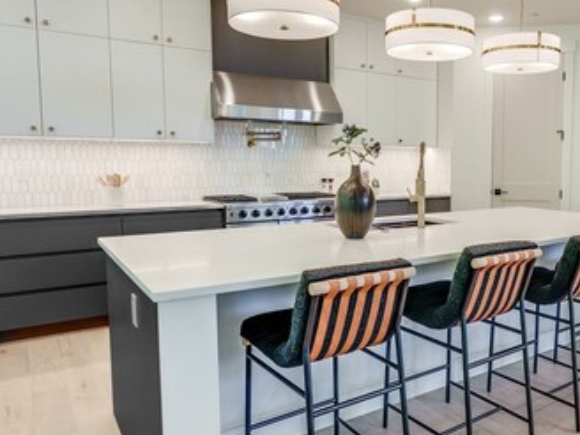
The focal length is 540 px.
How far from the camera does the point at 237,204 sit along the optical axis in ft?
14.6

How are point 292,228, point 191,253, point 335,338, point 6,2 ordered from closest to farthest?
point 335,338 → point 191,253 → point 292,228 → point 6,2

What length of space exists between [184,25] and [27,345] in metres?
2.63

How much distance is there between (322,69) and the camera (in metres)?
5.20

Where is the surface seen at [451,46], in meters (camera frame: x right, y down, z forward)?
(0.79, -0.83, 2.50)

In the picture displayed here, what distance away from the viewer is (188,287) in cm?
166

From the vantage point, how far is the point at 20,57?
13.7 feet

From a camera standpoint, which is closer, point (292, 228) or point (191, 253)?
point (191, 253)

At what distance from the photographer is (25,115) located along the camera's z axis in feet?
13.8

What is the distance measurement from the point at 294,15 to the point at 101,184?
2.79 m

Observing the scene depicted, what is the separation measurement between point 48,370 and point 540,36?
343 centimetres

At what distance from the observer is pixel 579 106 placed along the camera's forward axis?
5175mm

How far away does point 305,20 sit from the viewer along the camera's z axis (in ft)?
7.57

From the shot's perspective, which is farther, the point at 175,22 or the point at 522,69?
the point at 175,22

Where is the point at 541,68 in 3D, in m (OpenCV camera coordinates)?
(1.47, -0.88, 2.91)

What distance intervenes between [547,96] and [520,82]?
320 mm

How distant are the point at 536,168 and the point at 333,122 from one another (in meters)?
2.28

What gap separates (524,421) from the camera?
2472mm

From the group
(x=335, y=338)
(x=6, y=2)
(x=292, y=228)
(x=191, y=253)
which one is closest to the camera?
(x=335, y=338)

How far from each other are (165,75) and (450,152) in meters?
2.96

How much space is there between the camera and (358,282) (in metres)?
1.66

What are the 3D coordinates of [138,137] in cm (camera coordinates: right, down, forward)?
(-114, -64, 454)

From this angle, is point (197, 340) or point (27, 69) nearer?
point (197, 340)
